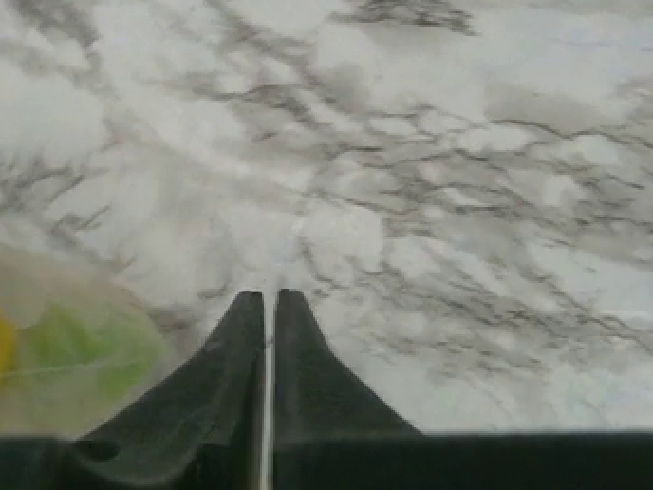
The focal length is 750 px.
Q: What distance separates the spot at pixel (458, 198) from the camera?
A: 35.6 cm.
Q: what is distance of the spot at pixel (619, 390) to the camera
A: Maybe 33.1 cm.
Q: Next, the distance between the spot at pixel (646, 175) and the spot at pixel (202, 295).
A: Just about 21.7 cm.
